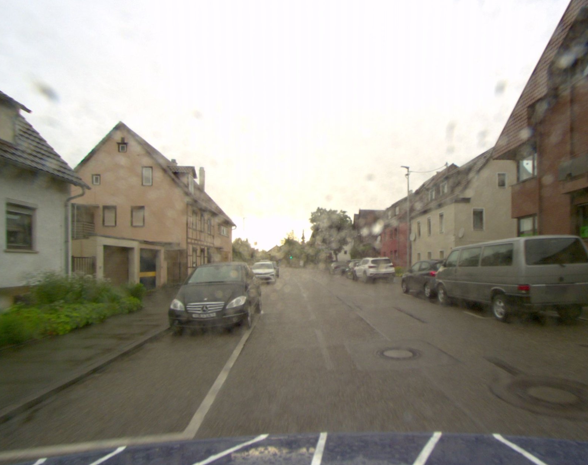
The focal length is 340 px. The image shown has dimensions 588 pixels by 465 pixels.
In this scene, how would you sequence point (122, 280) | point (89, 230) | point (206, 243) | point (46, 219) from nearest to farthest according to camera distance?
1. point (46, 219)
2. point (122, 280)
3. point (89, 230)
4. point (206, 243)

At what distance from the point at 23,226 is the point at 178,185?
13.6 meters

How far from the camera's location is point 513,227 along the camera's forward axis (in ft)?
71.2

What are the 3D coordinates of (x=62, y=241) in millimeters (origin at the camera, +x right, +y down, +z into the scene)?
(-7438, 354, 11732)

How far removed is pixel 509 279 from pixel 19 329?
9.64 meters

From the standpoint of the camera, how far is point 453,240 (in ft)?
72.3

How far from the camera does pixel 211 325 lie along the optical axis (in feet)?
23.5

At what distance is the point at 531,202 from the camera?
47.5ft

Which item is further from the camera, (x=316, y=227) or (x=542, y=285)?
(x=316, y=227)

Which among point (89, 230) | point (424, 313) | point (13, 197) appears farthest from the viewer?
point (89, 230)

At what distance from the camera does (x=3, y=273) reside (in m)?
9.59

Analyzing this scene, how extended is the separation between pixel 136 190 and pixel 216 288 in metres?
18.8

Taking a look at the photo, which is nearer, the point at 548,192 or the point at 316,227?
the point at 548,192

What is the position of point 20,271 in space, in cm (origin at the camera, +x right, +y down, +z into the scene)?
(-755, 116, 1010)

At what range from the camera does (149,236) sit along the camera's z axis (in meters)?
23.9

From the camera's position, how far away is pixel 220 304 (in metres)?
7.40

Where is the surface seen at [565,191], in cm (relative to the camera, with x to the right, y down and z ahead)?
(1019, -151, 1192)

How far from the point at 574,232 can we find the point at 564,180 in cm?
201

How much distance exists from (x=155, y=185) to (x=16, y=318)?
17751mm

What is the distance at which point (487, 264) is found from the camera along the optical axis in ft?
26.8

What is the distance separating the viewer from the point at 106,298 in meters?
10.4

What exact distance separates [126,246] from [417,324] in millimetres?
12958

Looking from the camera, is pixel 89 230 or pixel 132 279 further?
pixel 89 230
